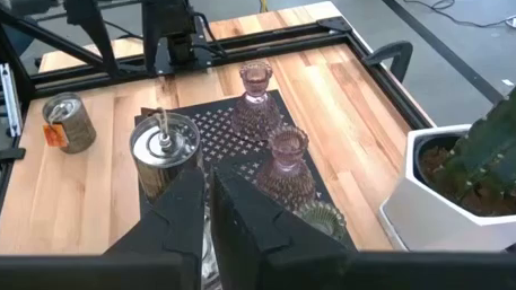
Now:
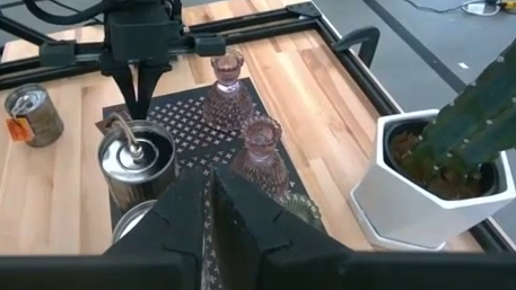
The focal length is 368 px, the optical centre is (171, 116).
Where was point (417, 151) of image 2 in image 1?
[449, 166]
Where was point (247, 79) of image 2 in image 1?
[276, 91]
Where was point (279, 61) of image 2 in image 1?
[308, 75]
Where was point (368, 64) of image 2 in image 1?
[400, 79]
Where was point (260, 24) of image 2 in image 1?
[289, 38]
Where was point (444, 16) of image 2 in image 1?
[486, 31]
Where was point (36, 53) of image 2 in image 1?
[72, 64]
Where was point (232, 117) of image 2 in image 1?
[259, 128]
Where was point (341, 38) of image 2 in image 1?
[372, 53]
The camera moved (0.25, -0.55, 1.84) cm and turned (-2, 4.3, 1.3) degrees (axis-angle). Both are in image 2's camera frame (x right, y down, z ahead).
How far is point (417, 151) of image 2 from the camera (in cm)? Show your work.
In image 1: (449, 166)
Lens distortion: small
Without the rotation = (449, 166) rotated by (2, -4.3, -1.3) degrees = (408, 145)
Shift in x = 408 - 417 = -9 px, too small to triangulate
Depth: about 41.1 cm
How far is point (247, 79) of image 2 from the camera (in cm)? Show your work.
In image 1: (276, 91)
Lens distortion: small
Without the rotation = (276, 91) rotated by (2, -4.3, -1.3) degrees = (246, 77)
Shift in y = 77 - 79 = -2 px, too small to triangulate
Depth: about 53.3 cm
